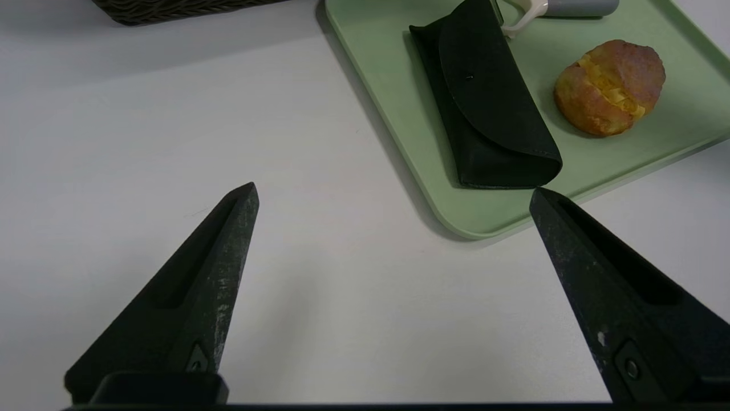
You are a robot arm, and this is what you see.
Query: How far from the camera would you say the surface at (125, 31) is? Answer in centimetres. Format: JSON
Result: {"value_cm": 29.2}
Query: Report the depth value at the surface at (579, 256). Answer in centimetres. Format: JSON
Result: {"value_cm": 9.4}
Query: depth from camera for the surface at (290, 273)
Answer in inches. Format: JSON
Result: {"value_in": 9.2}
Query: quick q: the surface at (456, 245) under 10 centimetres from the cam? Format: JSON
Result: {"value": false}
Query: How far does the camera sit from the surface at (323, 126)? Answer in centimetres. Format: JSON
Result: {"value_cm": 28.4}
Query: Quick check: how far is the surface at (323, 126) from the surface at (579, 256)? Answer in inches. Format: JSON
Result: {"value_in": 8.7}
